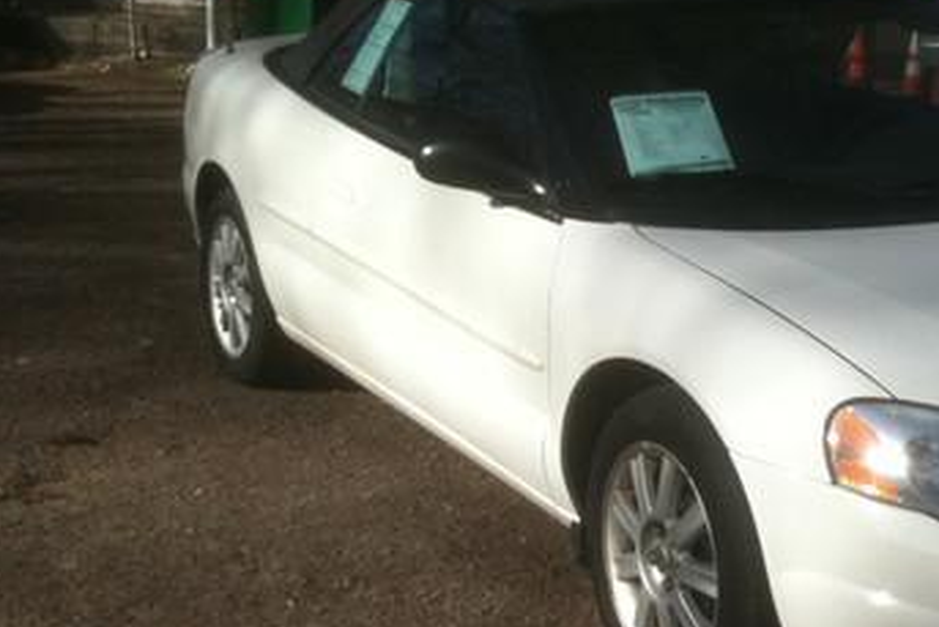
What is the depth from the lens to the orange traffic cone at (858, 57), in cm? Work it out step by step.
Edge pixels: (856, 29), (856, 86)
Real span parallel to the image plane ~ 14.4 cm
Span in pixels = 86 - 29 = 57 px
Focal length ~ 2050 px
Depth = focal length * real span / span in pixels = 2050 * 14.4 / 57 = 517.9 cm
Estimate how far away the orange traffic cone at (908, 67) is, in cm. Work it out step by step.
Edge pixels: (916, 32), (905, 95)
Real span parallel to the image plane ~ 16.3 cm
Span in pixels = sqrt((916 - 905)**2 + (95 - 32)**2) = 64 px
Depth = focal length * real span / span in pixels = 2050 * 16.3 / 64 = 522.1 cm
